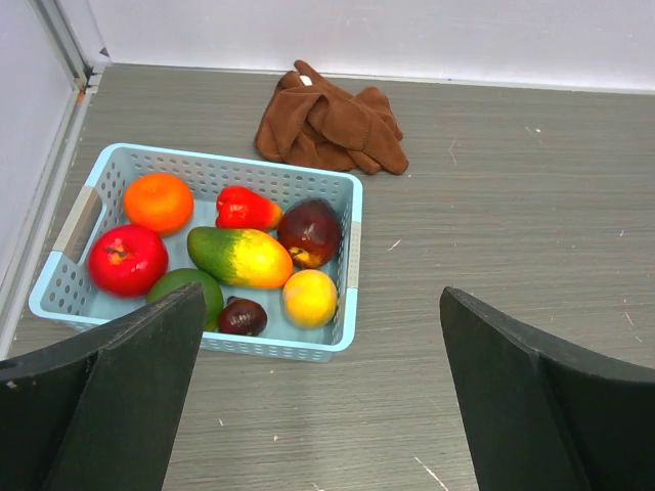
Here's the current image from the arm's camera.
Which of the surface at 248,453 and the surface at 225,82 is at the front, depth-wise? In the depth comparison of the surface at 248,453 and the surface at 225,82, the closer one is the surface at 248,453.
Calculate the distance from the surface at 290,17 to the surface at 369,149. As the crow flies, the surface at 290,17 to the surface at 369,149 is 25.4 centimeters.
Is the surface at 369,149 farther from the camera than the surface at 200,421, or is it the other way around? Of the surface at 369,149 and the surface at 200,421, the one farther from the camera is the surface at 369,149.
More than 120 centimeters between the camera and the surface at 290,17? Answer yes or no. No.
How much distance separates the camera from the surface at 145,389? By my estimate, the surface at 145,389 is 10.0 centimeters from the camera.
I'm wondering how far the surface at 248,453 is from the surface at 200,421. The surface at 200,421 and the surface at 248,453 are 5.7 centimeters apart.
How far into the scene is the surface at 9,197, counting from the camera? Along the camera's viewing axis, the surface at 9,197 is 48.0 centimeters out.
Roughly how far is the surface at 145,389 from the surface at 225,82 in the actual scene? Going straight from the surface at 145,389 to the surface at 225,82 covers 63.3 centimeters.
